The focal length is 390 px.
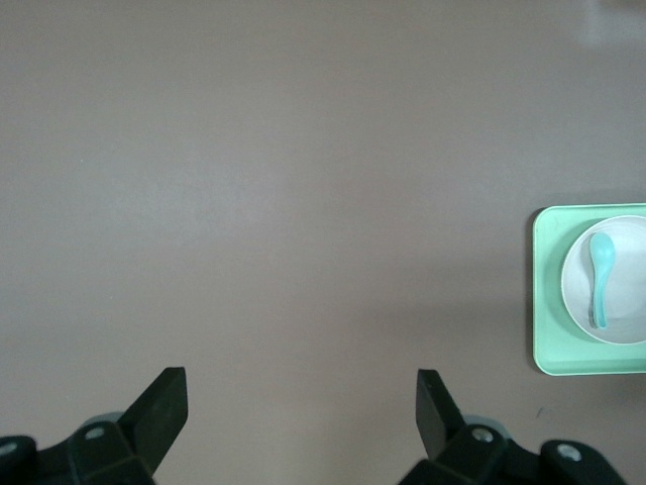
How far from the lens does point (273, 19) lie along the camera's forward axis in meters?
0.59

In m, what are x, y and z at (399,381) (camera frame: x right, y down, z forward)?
(0.116, 0.213, 0.618)

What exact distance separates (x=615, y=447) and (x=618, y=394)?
8.6 cm

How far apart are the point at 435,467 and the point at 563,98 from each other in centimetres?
67.9

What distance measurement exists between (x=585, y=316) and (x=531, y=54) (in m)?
0.41

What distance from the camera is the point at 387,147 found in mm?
603

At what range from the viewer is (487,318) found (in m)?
0.61

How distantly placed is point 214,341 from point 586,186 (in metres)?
0.63

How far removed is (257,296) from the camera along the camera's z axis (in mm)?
611

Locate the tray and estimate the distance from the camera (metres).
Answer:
(545,303), 0.610 metres

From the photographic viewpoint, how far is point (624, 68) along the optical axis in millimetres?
599

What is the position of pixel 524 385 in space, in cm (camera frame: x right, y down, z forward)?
(31.7, 22.1, 62.0)

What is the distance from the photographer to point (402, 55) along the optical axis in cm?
59.6

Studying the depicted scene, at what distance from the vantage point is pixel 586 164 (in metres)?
0.60

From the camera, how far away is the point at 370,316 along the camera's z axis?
2.012ft

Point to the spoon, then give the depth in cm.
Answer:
(601, 273), 59.6 cm

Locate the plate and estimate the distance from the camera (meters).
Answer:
[625,314], 0.603 meters
